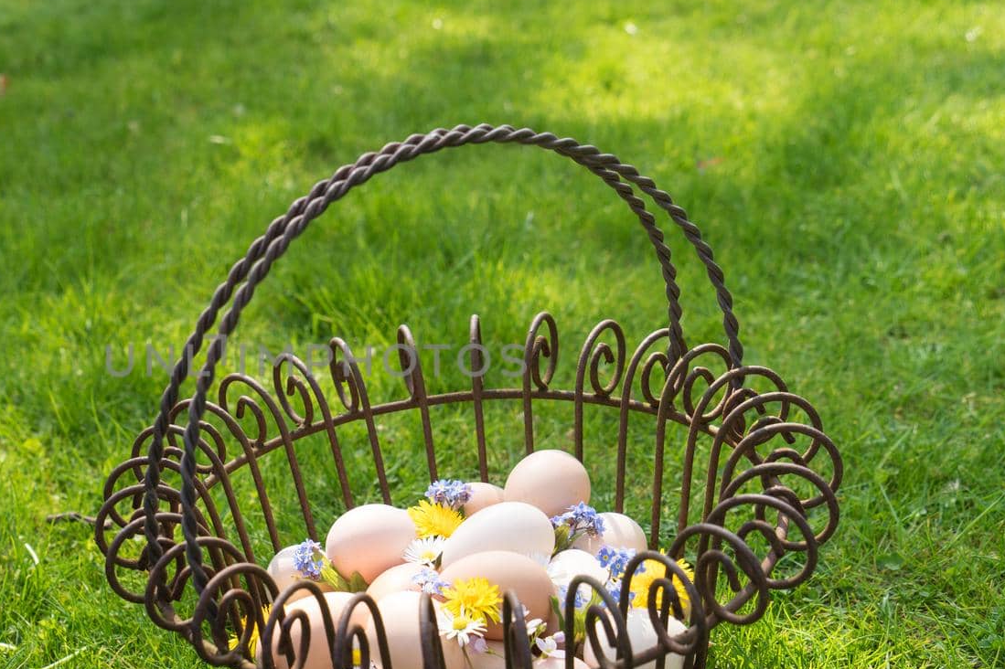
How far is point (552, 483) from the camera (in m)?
1.474
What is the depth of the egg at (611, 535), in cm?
143.8
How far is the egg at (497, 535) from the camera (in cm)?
140.1
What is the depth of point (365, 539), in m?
1.435
